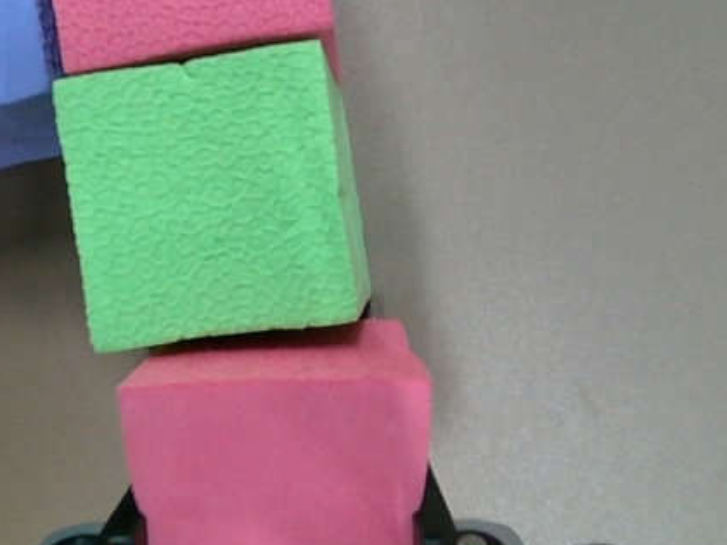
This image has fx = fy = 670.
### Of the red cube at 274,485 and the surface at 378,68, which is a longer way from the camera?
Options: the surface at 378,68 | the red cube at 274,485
the surface at 378,68

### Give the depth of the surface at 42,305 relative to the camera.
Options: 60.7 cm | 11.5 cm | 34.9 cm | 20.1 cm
20.1 cm

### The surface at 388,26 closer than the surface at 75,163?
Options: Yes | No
No

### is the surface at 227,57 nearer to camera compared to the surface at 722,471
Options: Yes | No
Yes

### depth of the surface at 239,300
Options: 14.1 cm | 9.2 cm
14.1 cm

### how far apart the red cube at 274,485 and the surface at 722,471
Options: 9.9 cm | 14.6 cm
14.6 cm

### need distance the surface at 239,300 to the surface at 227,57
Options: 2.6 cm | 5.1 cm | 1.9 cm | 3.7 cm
5.1 cm

